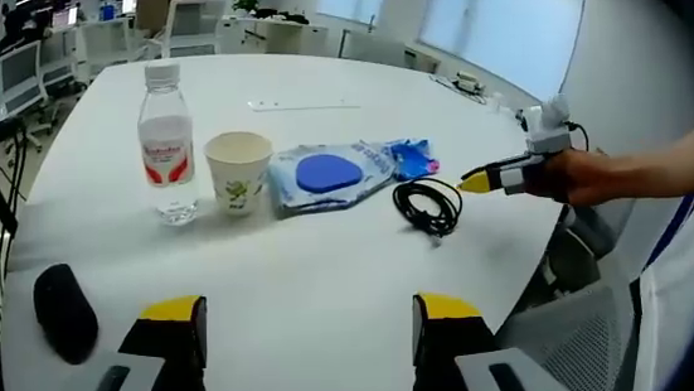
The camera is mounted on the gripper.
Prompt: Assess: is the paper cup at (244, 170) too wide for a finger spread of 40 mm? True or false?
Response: true

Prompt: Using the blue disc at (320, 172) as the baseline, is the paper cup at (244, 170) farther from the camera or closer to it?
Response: closer

